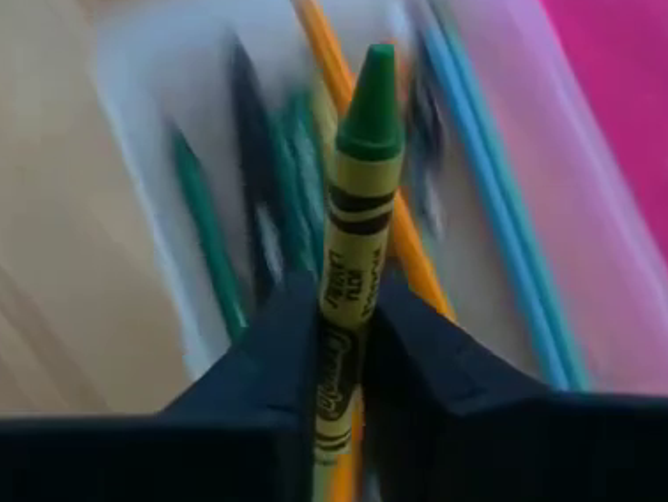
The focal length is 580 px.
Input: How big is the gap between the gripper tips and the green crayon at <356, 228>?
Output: 39 millimeters
